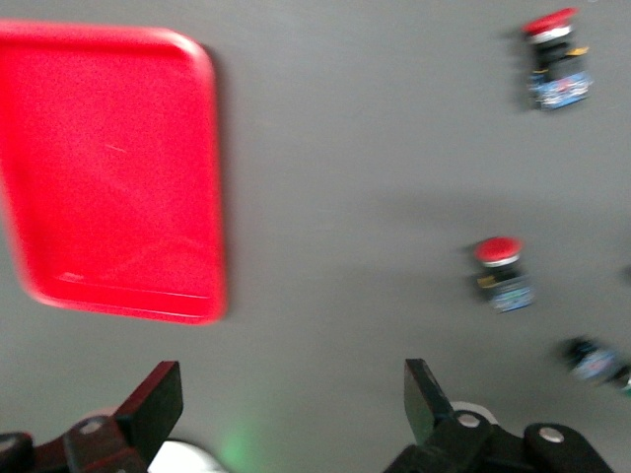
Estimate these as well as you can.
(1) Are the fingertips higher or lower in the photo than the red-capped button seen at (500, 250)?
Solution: In the photo, the fingertips appear lower than the red-capped button seen at (500, 250).
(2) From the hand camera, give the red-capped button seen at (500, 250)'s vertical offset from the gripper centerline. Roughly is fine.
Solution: Should be 30 millimeters up.
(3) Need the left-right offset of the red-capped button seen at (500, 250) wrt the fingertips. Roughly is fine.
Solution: About 203 millimeters to the right, I think.
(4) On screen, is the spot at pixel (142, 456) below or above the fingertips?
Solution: The spot at pixel (142, 456) appears below the fingertips in the image.
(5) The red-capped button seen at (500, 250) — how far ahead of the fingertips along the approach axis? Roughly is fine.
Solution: The red-capped button seen at (500, 250): 243 millimeters.
